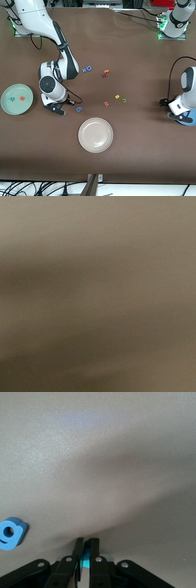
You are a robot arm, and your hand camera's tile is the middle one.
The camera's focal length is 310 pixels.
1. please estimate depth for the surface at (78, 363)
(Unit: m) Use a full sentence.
The surface at (78, 363) has a depth from the camera of 0.215 meters.
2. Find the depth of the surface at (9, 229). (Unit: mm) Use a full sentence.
Along the camera's viewing axis, the surface at (9, 229) is 185 millimeters out.
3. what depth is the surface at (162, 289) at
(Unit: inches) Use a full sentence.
From the viewpoint of this photo, the surface at (162, 289) is 8.7 inches away.
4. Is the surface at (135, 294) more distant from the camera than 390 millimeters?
No.
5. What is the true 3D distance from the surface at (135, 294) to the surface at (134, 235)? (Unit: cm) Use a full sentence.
The surface at (134, 235) lies at a distance from the surface at (135, 294) of about 3.9 centimeters.
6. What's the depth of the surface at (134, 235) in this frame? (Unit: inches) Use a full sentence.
From the viewpoint of this photo, the surface at (134, 235) is 8.2 inches away.
